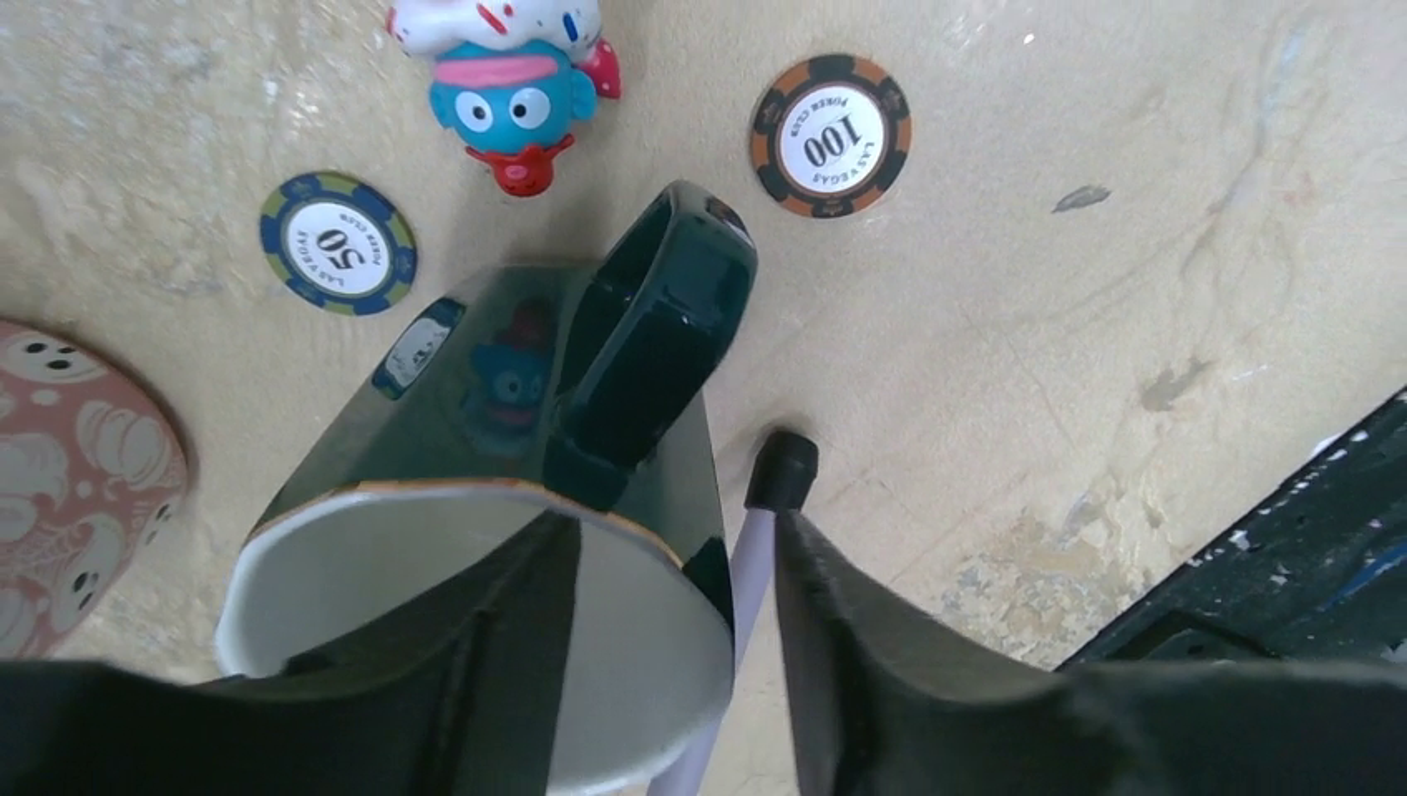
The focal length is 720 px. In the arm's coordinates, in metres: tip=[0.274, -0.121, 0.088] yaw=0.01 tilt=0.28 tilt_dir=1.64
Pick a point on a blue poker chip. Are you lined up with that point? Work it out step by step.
Blue poker chip: at (334, 232)
Where the gripper would land: (676, 521)
Offset right in the picture ≈ -0.094 m
Offset up in the picture ≈ 0.037 m
Picture right, in the arm's axes = (cos(yaw), sin(yaw)) = (cos(0.01), sin(0.01)) = (1.000, 0.010)
Picture up, in the arm's axes = (-sin(yaw), cos(yaw)) = (-0.010, 1.000)
Move = offset right × picture right + offset up × picture up = -0.094 × (1.000, 0.010) + 0.037 × (-0.010, 1.000) = (-0.094, 0.036) m
New position = tip + move = (0.274, -0.121) + (-0.094, 0.036) = (0.180, -0.085) m
Length of the move = √((-0.094)² + 0.036²) = 0.101 m
Lined up (within 0.02 m)? 0.101 ≥ 0.02, so no
